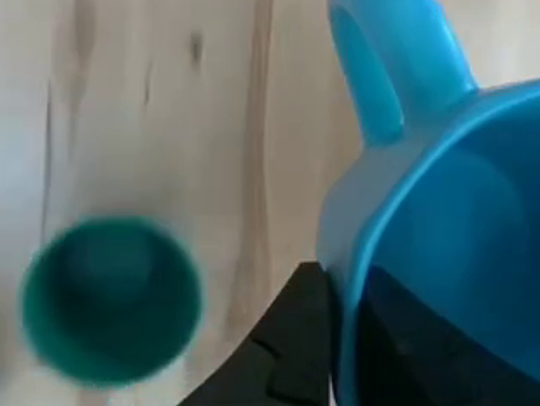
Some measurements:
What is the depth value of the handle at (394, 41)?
0.113 meters

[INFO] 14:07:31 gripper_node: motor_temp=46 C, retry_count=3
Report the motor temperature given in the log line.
46 C

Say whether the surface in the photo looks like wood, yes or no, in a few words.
Yes, it looks like wood.

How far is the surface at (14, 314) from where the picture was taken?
0.343 meters

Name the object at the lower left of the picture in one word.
Cup

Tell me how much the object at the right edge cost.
I can't tell its price from the photo.

